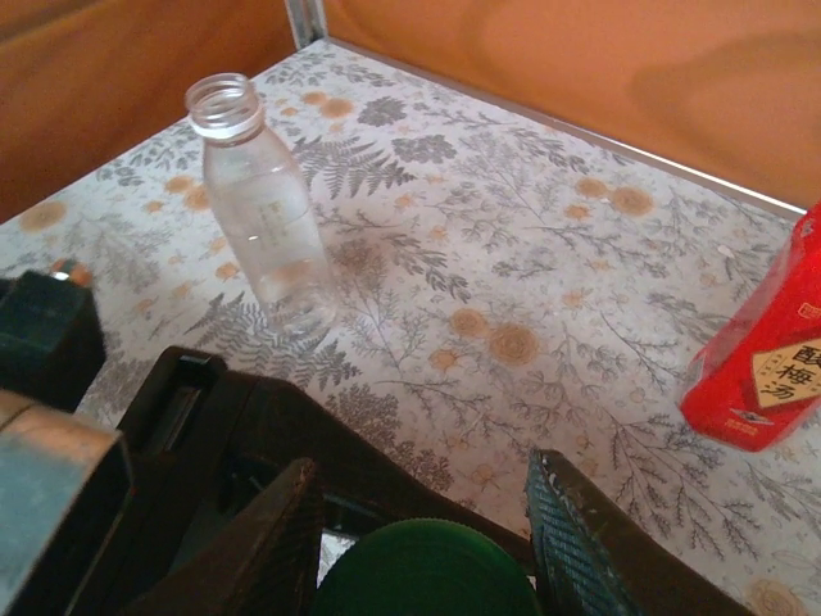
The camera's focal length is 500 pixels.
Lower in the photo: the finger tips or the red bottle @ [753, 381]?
The finger tips
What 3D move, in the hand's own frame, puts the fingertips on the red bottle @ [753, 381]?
Right: 0.188 metres; down: 0.087 metres; forward: 0.158 metres
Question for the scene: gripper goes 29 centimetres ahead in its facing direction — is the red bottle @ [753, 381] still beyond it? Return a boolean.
False
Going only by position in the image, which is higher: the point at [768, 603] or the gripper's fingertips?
The gripper's fingertips
